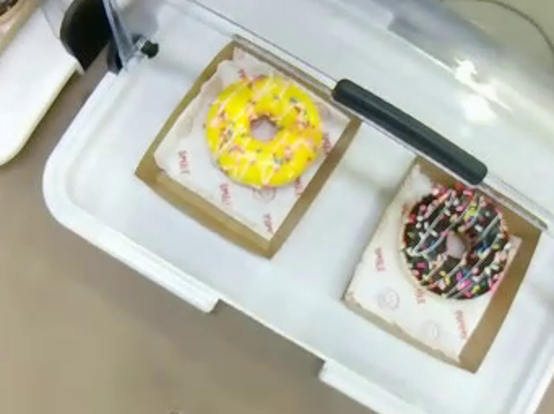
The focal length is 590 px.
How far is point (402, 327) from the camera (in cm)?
48.8
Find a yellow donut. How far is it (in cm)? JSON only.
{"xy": [254, 161], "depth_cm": 45.2}
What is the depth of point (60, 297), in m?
0.460
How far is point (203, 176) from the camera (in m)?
0.477
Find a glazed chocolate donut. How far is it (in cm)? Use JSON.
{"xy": [454, 232], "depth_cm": 47.4}
